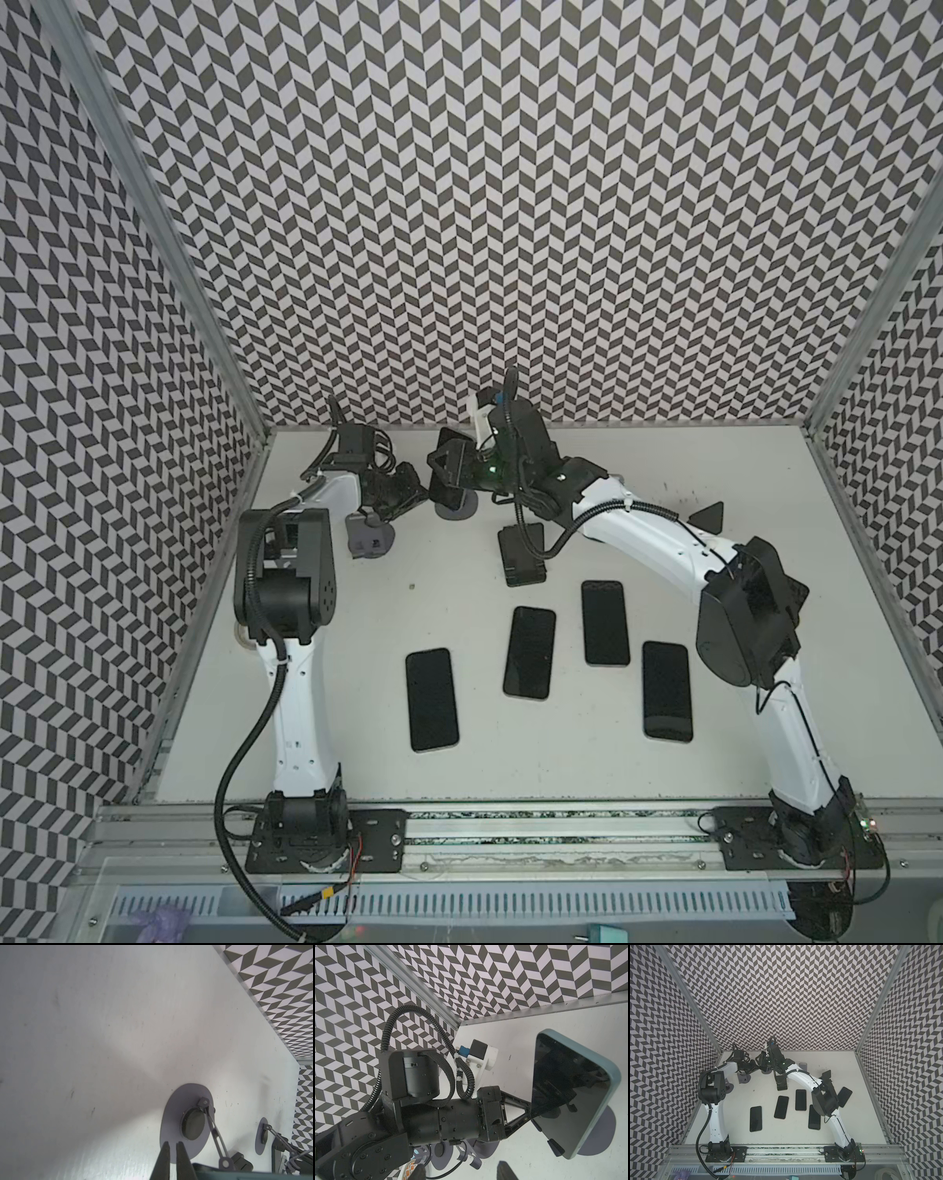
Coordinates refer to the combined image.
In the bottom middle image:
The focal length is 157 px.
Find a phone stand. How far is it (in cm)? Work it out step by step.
Location: (604, 1127)
Edges: (589, 1155), (614, 1115)
Size in the image = √((614 − 589)² + (1155 − 1115)²) = 47 px
Actual size ≈ 6.3 cm
Depth = focal length × actual size / size in the image = 157 × 6.3 / 47 = 21.0 cm
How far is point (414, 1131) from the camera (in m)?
0.198
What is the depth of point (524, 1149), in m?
0.281
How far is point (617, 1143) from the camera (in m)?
0.206
